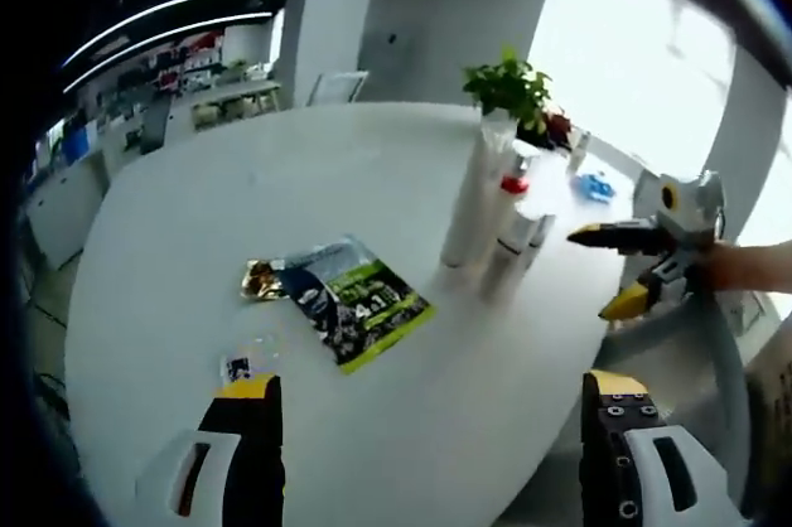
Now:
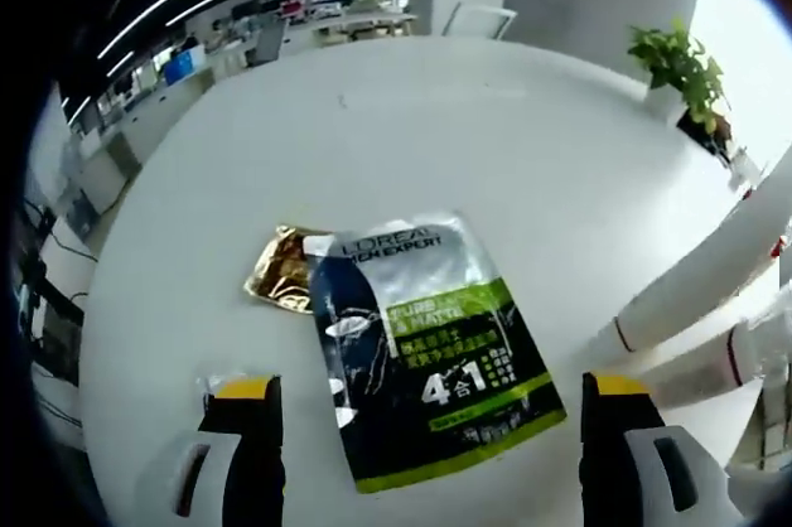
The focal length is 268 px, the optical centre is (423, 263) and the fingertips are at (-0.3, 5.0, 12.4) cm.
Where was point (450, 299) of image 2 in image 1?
[355, 272]
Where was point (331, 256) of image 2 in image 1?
[286, 268]
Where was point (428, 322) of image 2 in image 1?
[348, 283]
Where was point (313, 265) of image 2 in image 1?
[277, 274]
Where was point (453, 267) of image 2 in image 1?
[352, 259]
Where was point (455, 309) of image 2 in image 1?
[359, 275]
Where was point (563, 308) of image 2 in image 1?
[415, 264]
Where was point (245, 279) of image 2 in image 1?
[239, 290]
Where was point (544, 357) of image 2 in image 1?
[410, 285]
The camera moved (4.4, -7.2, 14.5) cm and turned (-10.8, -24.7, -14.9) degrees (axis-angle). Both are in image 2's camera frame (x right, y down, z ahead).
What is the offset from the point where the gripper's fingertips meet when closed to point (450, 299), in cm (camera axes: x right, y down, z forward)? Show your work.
Same point in image 1: (355, 272)
Lens distortion: small
Without the rotation = (355, 272) rotated by (10.8, 24.7, 14.9) degrees = (478, 218)
Shift in y = 218 - 299 = -81 px
Pixels from centre = 218 - 263 = -45 px
Depth = (focal length * move down - pixels from centre * move ahead) / shift = (268 * (-7.2) - (-45) * 14.5) / (-81) = (-1929.6 - (-652.5)) / (-81) = -1277.1 / (-81) = 15.8 cm
Right of the camera = (x - centre x) * depth / focal length = (450 - 423) * 15.8 / 268 = 1.6 cm
Down from the camera = (y - centre y) * depth / focal length = (299 - 263) * 15.8 / 268 = 2.1 cm
From the fingertips = (right, down, depth) - fingertips = (1.6, 2.1, 15.8) - (-0.3, 5.0, 12.4) = (1.9, -2.9, 3.4) cm
Would the fingertips close on that exact spot? no
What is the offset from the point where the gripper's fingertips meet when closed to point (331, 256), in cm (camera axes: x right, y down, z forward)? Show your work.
Same point in image 1: (286, 268)
Lens distortion: too large to triangulate
Estimated depth: about 16.9 cm
Right of the camera: about -6.1 cm
Down from the camera: about -0.5 cm
From the fingertips = (right, down, depth) - fingertips = (-6.1, -0.5, 16.9) - (-0.3, 5.0, 12.4) = (-5.8, -5.5, 4.5) cm
Would the fingertips close on that exact spot? no
